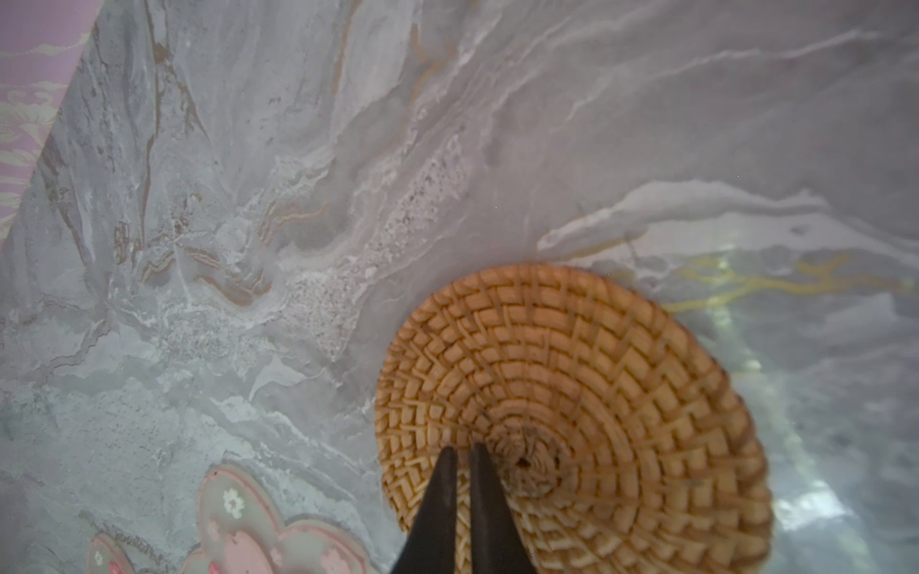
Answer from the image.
On the wrist cam picture, the tan rattan round at pixel (x=534, y=361) is away from where the fingers aim, vertically, by three centimetres up.
